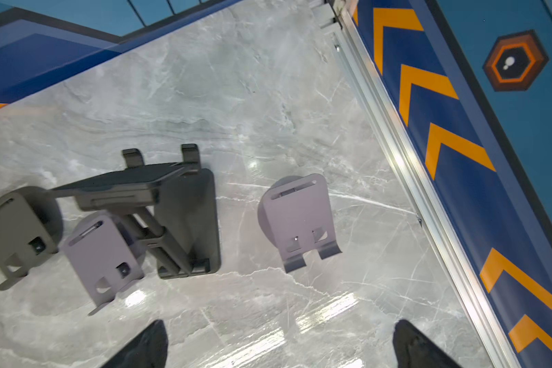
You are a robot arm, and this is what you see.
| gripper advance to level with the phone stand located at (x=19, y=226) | 0.15 m. |
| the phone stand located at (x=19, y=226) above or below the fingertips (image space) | Above. |
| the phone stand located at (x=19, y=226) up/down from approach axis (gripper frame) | 0.05 m down. |
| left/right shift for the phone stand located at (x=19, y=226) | 0.29 m to the left. |
